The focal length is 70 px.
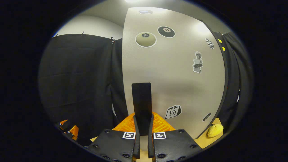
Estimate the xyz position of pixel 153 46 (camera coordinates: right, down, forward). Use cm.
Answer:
(2.1, -9.7, 15.0)

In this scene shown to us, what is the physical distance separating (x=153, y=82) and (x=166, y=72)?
38 millimetres

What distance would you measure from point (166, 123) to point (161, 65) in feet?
0.422

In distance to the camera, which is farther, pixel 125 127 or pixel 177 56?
pixel 177 56

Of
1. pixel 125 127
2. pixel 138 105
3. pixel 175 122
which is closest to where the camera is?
pixel 125 127

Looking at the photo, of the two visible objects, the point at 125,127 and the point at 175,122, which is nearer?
the point at 125,127

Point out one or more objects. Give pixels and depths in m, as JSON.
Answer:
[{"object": "pale grey sticker-dotted cabinet door", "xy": [176, 74], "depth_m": 0.150}, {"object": "flat black door handle", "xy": [141, 99], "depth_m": 0.118}]

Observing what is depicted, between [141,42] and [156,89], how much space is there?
0.132m

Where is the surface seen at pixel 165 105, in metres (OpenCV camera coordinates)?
(0.047, 0.058, 0.153)

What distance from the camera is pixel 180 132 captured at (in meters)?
0.057

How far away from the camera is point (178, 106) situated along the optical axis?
154 mm

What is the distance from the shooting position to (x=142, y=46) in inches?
5.91

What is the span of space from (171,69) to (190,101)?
0.358ft

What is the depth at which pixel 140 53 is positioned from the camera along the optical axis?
151 millimetres

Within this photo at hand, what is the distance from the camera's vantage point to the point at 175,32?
146 millimetres

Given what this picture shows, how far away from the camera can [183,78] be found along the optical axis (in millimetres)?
154

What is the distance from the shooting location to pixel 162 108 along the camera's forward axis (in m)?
0.153

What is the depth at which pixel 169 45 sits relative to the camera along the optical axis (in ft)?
0.486
